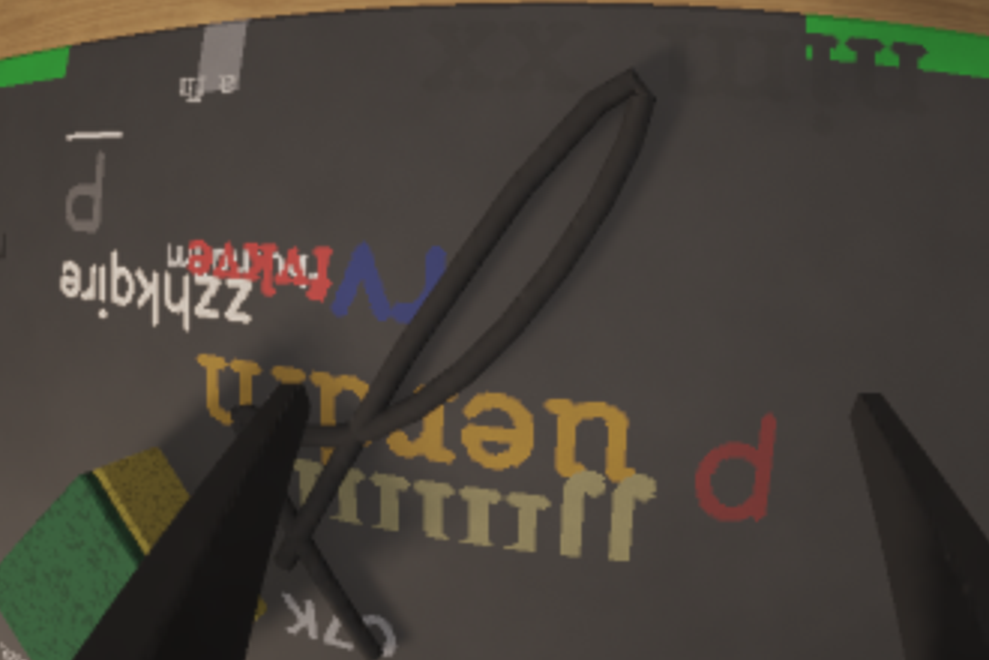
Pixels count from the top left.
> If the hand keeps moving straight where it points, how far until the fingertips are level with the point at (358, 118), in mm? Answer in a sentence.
The forward distance from the fingertips along the gripper's axis to the point at (358, 118) is 81 millimeters.
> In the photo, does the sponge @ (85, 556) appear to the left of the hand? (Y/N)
Y
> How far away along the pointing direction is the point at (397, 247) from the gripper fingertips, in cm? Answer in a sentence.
The approach depth from the fingertips to the point at (397, 247) is about 6.1 centimeters.
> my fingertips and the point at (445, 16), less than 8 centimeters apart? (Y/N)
N
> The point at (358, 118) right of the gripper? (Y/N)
N
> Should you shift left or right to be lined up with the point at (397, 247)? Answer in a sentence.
The lateral correction needed for the point at (397, 247) is to the left.
